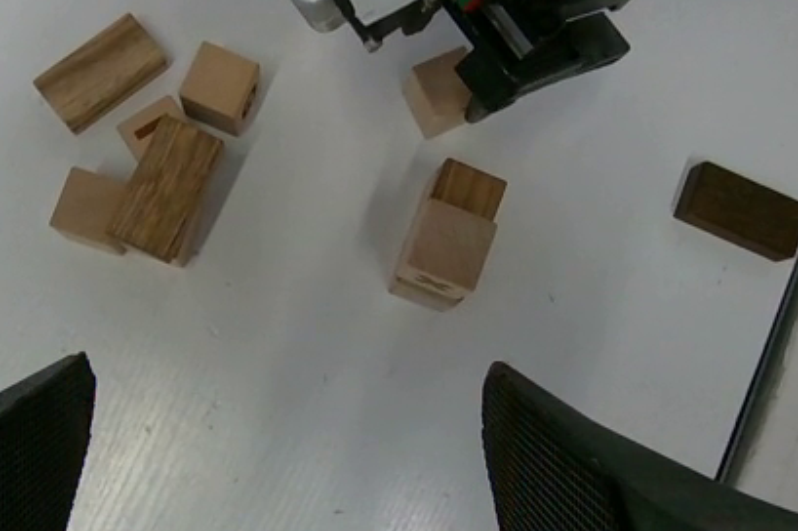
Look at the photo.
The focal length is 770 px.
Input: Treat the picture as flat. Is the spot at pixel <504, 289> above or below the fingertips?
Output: Above
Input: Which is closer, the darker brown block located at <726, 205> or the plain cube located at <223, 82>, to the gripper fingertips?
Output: The plain cube
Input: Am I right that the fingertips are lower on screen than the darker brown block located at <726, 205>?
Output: Yes
